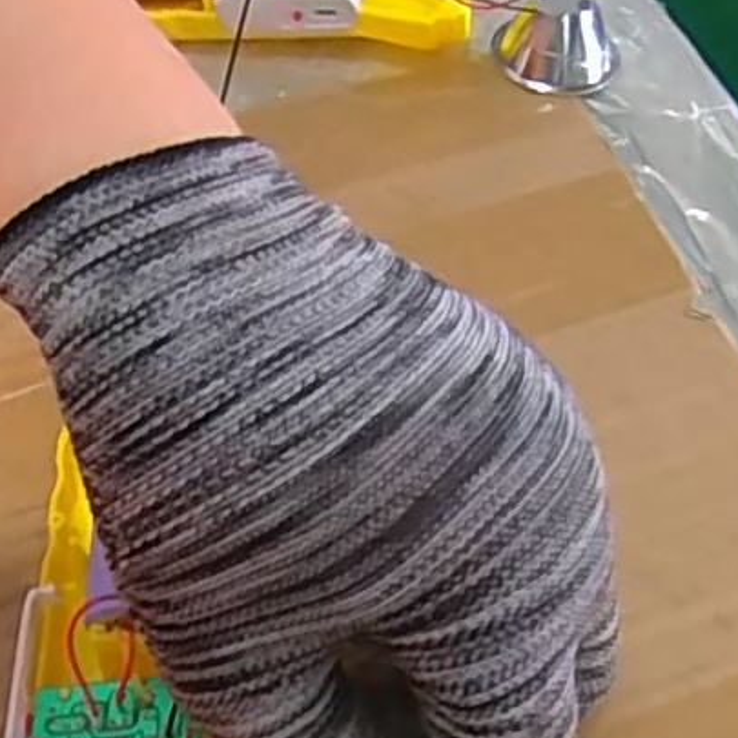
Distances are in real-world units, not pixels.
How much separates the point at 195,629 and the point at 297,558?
0.078 feet

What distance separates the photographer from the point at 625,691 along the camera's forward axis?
0.247 m

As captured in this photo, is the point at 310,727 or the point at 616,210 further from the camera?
the point at 616,210

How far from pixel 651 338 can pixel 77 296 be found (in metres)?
0.177

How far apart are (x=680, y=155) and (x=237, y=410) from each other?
22.3cm

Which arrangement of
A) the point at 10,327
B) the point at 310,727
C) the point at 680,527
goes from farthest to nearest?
1. the point at 10,327
2. the point at 680,527
3. the point at 310,727

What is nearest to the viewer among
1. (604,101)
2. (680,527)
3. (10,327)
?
(680,527)

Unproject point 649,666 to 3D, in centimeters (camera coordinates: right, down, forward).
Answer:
(6.5, 6.8, 25.0)

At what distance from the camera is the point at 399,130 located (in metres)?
0.346

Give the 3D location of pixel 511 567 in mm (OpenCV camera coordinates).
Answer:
(21, 30, 162)

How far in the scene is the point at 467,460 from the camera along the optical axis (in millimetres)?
164

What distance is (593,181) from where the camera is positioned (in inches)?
12.87

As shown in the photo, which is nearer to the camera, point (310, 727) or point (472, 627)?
point (472, 627)

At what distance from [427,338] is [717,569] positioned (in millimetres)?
127

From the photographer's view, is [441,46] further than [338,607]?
Yes

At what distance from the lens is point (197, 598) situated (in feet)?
0.556

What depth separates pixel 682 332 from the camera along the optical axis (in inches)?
11.73

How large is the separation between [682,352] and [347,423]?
0.161 m

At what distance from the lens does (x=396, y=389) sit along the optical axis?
16.6 cm

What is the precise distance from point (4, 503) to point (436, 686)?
0.498 ft

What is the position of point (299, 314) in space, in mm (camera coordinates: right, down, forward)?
(-11, -9, 170)

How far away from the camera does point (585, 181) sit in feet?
1.072

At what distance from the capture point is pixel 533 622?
0.166 metres
